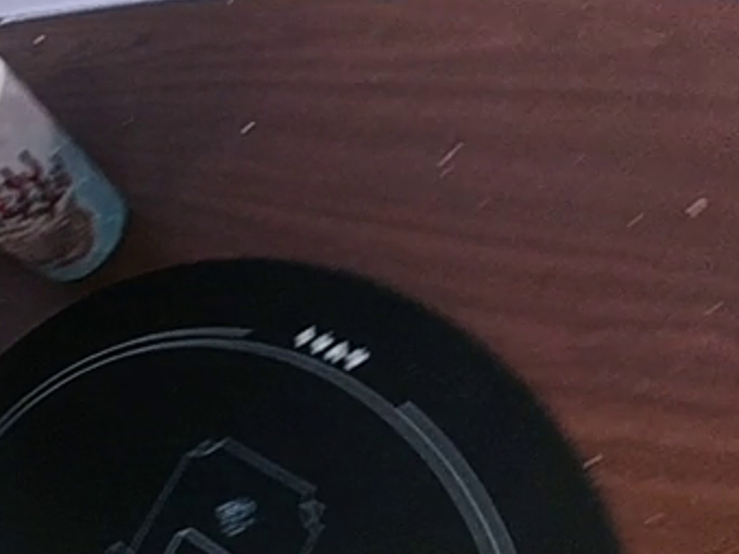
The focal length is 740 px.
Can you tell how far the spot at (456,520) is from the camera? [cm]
about 31 centimetres
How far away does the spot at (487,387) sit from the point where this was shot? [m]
about 0.34 metres
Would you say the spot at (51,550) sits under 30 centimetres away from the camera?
no
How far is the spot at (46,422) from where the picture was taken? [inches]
about 16 inches
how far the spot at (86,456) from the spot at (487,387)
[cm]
about 23 centimetres
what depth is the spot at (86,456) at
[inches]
about 16 inches
